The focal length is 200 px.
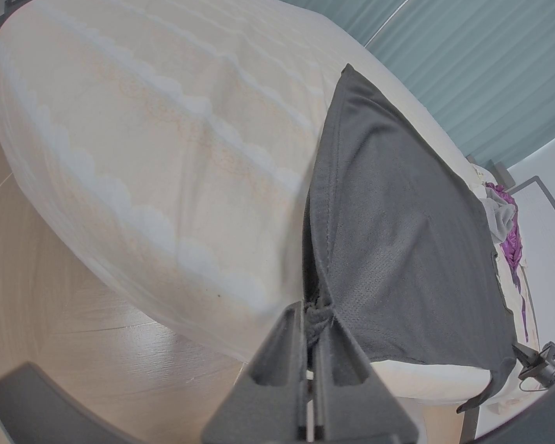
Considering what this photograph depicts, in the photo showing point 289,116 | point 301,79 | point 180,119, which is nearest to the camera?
point 180,119

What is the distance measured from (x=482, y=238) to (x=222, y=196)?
55.3 cm

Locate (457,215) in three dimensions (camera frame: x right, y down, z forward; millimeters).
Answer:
(333, -5, 288)

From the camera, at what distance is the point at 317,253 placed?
0.354 feet

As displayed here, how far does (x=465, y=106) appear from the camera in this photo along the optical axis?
998 mm

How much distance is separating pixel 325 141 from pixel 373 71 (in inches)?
24.33

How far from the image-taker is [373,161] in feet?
0.671

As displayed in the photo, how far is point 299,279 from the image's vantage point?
0.388 ft

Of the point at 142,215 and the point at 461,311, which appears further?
the point at 461,311

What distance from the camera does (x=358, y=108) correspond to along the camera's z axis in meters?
0.244

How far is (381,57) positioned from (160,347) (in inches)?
74.95

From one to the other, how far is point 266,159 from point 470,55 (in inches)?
72.40

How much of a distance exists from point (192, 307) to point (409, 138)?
1.373ft

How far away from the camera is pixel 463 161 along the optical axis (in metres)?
0.810

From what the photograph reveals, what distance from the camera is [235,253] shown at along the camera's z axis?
0.107 m

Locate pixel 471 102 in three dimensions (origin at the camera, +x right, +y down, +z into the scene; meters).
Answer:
(1.471, -0.918, 0.949)

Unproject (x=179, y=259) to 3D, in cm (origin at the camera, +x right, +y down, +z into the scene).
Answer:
(-4.9, 1.9, 9.7)

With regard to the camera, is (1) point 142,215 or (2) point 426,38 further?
(2) point 426,38

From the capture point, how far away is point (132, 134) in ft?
0.324

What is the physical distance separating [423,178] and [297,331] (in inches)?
12.76

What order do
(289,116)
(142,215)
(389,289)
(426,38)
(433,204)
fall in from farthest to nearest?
1. (426,38)
2. (433,204)
3. (289,116)
4. (389,289)
5. (142,215)

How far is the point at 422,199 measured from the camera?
234 millimetres
